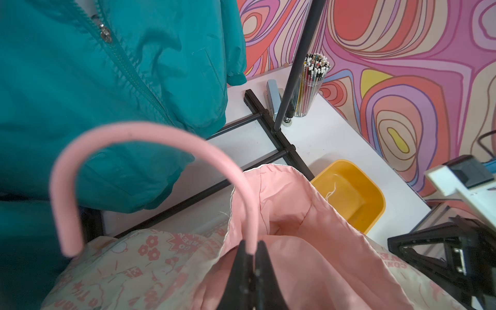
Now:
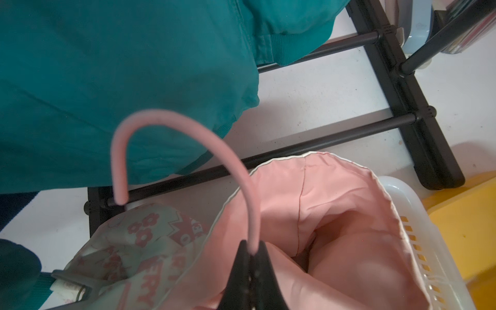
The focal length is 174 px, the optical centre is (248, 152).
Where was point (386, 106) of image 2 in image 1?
[275, 148]
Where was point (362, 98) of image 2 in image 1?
[261, 146]
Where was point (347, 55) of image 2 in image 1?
[250, 126]
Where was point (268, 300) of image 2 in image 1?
on the gripper
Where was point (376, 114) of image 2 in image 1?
[270, 154]
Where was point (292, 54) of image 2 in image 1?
[207, 134]
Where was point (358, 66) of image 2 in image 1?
[256, 130]
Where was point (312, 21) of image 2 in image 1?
[209, 122]
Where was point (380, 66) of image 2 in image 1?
[266, 128]
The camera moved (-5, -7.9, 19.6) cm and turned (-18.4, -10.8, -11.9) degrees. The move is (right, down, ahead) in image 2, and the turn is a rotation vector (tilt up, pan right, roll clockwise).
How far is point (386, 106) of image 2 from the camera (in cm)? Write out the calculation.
Match in image 1: (275, 148)
Lens distortion: small
Without the rotation = (275, 148) rotated by (18.4, 10.8, 11.9) degrees = (319, 98)
Parallax in x = 319 − 386 = -67 px
Pixels from centre = 319 − 248 = 71 px
Depth = (focal length × move right − pixels from centre × move ahead) / parallax = (174 × (-5) − 71 × 19.6) / (-67) = (-870 − 1391.6) / (-67) = -2261.6 / (-67) = 33.8 cm
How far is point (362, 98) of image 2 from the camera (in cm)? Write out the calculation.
Match in image 1: (261, 146)
Lens distortion: small
Without the rotation = (261, 146) rotated by (18.4, 10.8, 11.9) degrees = (304, 93)
Parallax in x = 304 − 362 = -58 px
Pixels from centre = 304 − 248 = 56 px
Depth = (focal length × move right − pixels from centre × move ahead) / parallax = (174 × (-5) − 56 × 19.6) / (-58) = (-870 − 1097.6) / (-58) = -1967.6 / (-58) = 33.9 cm
